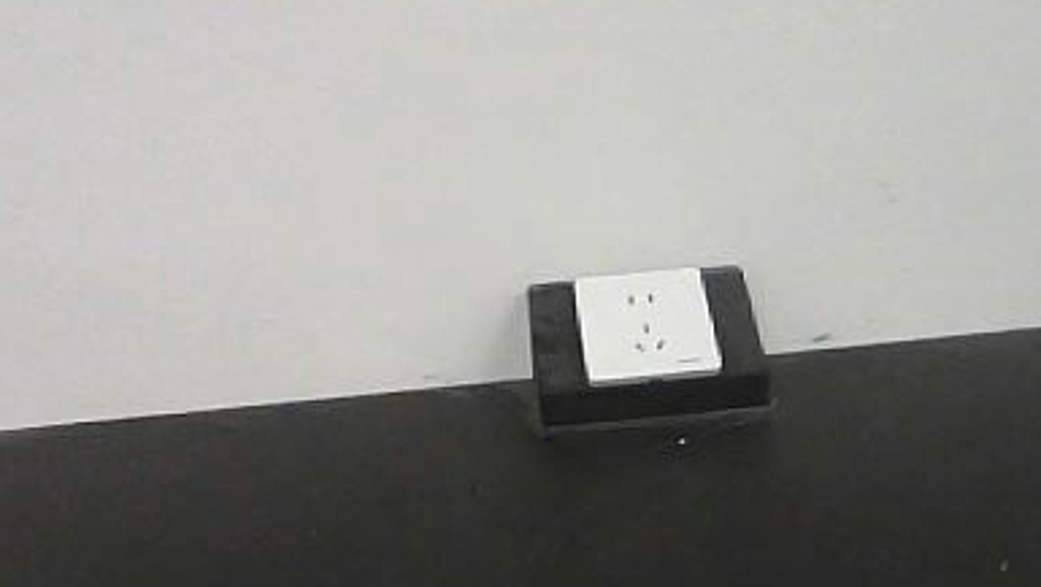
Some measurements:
Quick check: the white wall socket wider than 20 cm? True or false?

False

What's the camera's distance to the white wall socket? (in centimeters) Just the number.

85.6

